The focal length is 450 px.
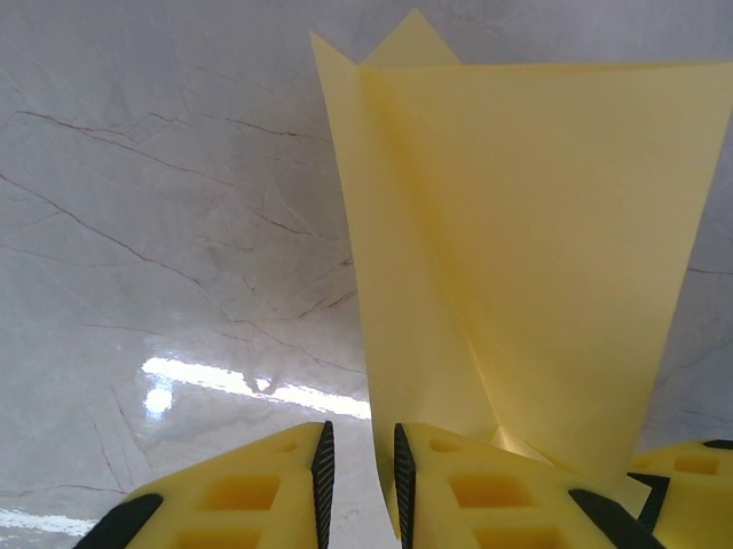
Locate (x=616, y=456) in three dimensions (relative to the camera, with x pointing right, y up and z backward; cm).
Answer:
(8.4, -6.0, -14.6)

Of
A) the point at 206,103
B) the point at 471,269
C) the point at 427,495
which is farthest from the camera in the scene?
the point at 471,269

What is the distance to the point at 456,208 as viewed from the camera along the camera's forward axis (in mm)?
121

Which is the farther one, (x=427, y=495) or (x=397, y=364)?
(x=397, y=364)

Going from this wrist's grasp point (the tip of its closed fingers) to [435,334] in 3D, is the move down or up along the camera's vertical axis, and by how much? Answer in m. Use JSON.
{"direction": "up", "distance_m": 0.018}

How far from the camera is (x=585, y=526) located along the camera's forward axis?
0.178 feet

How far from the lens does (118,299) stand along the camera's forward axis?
0.379ft

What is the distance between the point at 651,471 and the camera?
124mm

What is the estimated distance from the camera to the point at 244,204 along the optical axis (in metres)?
0.114

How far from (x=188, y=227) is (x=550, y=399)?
11.9 cm

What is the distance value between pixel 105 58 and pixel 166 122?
0.018 metres

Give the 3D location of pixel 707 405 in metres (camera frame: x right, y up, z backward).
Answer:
(0.118, -0.044, -0.152)

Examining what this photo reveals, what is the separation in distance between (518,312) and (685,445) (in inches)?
2.60

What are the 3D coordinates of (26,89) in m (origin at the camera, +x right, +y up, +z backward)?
(-0.076, 0.042, -0.101)

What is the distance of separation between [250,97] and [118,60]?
0.030 metres

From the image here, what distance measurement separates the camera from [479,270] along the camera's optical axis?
0.127 meters

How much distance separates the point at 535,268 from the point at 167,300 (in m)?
0.101

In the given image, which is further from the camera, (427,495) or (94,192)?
(94,192)

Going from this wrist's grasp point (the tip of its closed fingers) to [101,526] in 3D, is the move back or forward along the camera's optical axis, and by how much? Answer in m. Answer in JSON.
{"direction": "back", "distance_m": 0.037}

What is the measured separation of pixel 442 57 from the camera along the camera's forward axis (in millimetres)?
112

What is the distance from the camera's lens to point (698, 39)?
12.1 centimetres

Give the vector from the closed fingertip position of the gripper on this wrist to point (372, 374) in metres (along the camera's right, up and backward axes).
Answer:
(0.003, 0.008, -0.029)

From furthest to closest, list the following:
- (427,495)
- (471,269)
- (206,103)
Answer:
(471,269)
(206,103)
(427,495)

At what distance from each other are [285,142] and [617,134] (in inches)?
3.52

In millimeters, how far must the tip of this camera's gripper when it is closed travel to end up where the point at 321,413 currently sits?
41

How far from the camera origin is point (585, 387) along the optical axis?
0.142 m

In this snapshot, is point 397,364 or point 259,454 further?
point 397,364
